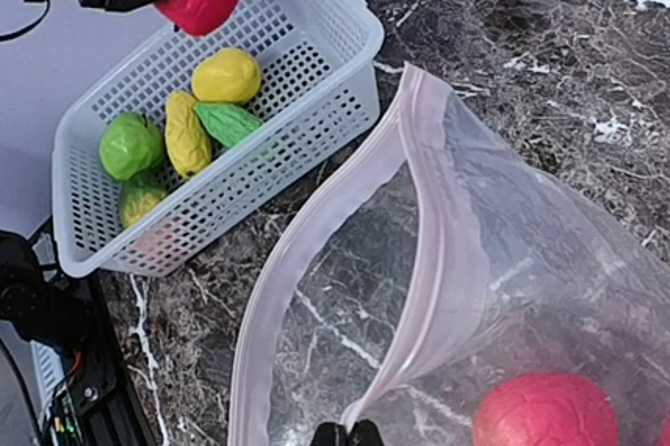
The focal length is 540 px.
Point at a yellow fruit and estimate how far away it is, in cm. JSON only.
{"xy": [229, 77], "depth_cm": 54.6}
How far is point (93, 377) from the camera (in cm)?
46.5
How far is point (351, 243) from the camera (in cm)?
43.7
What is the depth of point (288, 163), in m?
0.462
